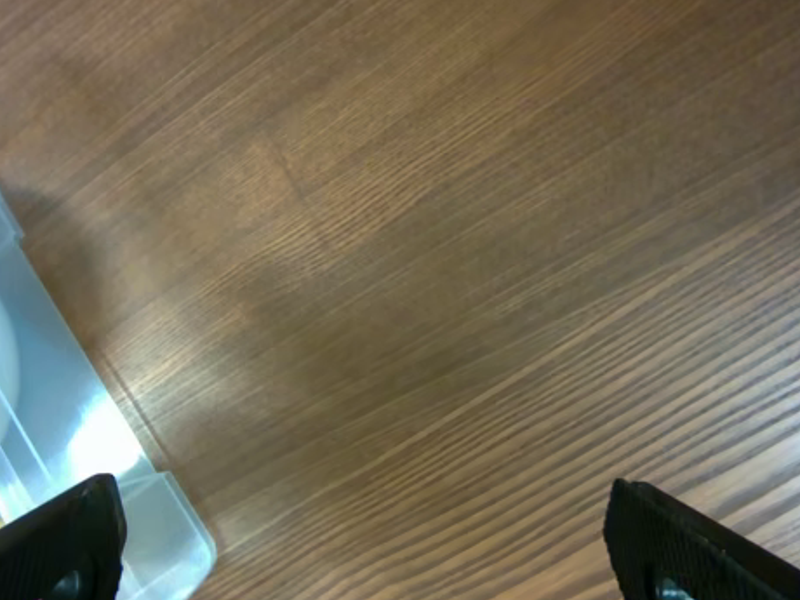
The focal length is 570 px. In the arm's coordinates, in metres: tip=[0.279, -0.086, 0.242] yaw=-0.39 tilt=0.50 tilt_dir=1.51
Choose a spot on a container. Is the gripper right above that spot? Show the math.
Container: at (46, 437)
Where the gripper would land: (454, 371)
Error right in the image ~ -0.214 m
Error up in the image ~ -0.034 m
Image right, in the arm's axes = (cos(yaw), sin(yaw)) = (cos(-0.39), sin(-0.39)) = (0.925, -0.380)
Image up, in the arm's axes = (-sin(yaw), cos(yaw)) = (0.380, 0.925)
Move = error right * image right + error up * image up = -0.214 * (0.925, -0.380) + (-0.034) * (0.380, 0.925) = (-0.211, 0.050) m
Goal = tip + move = (0.279, -0.086) + (-0.211, 0.050) = (0.068, -0.036) m
Length of the move = sqrt((-0.211)**2 + 0.050**2) = 0.217 m
Lined up (within 0.02 m)? 0.217 >= 0.02, so no
